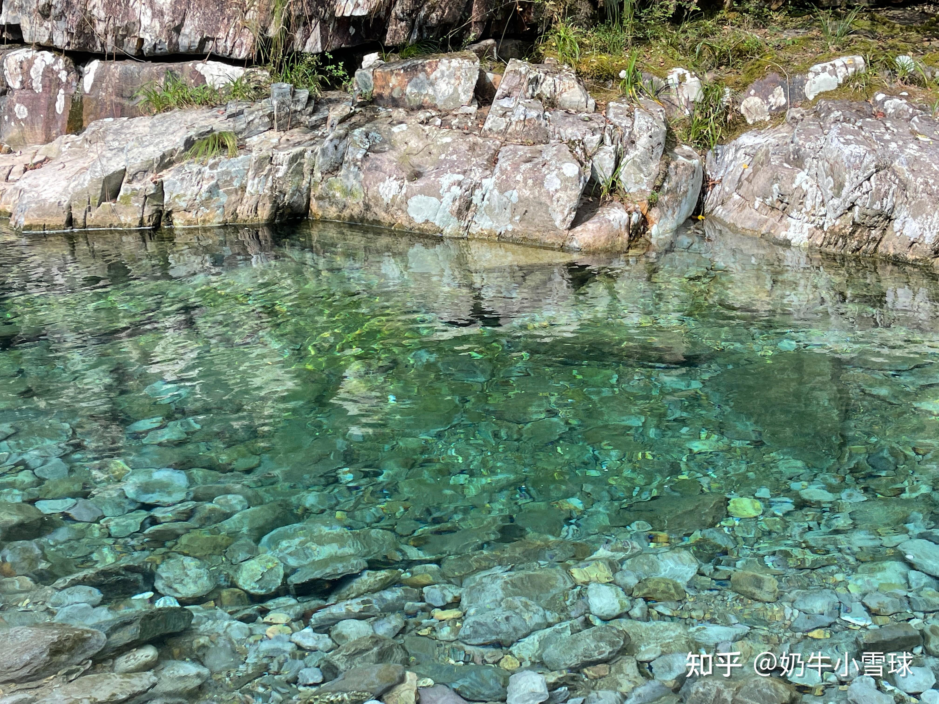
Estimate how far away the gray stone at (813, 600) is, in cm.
240.2
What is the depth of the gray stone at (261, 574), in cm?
254.7
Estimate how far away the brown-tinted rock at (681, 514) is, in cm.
289.1
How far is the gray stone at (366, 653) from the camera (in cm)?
220.1
